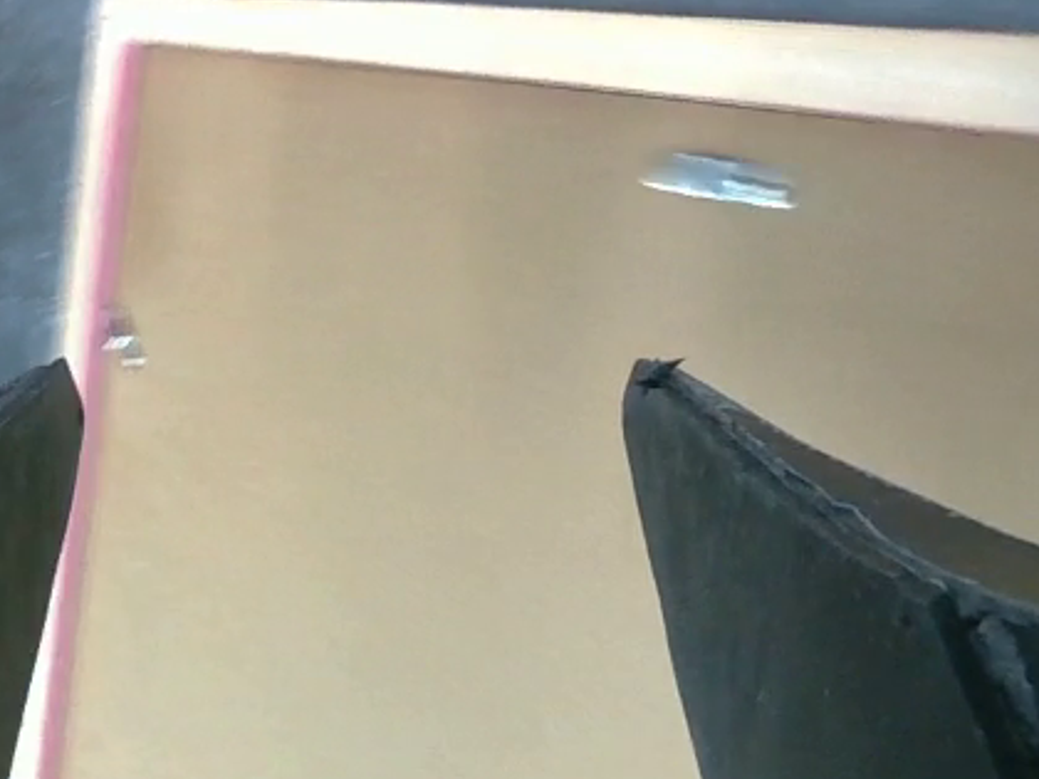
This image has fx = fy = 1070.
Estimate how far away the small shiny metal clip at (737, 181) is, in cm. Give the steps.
Real size ~ 2.9 cm
Edge pixels: (653, 169), (793, 189)
Size in the image = sqrt((793 - 653)**2 + (189 - 169)**2) = 141 px
Distance from the camera = focal length * real size / size in the image = 1070 * 2.9 / 141 = 22.0 cm
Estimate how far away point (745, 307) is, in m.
0.216
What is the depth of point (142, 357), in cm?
35.6
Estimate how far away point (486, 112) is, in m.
0.260
